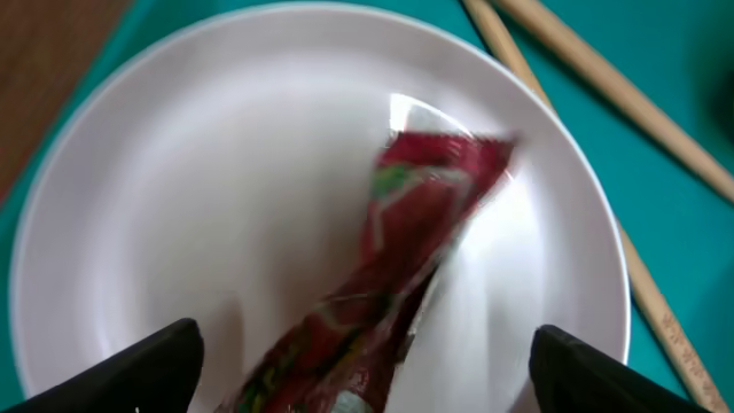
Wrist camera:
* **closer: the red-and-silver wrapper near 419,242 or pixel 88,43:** red-and-silver wrapper near 419,242
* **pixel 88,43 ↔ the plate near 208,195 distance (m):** 0.073
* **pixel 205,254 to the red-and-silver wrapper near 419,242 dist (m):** 0.079
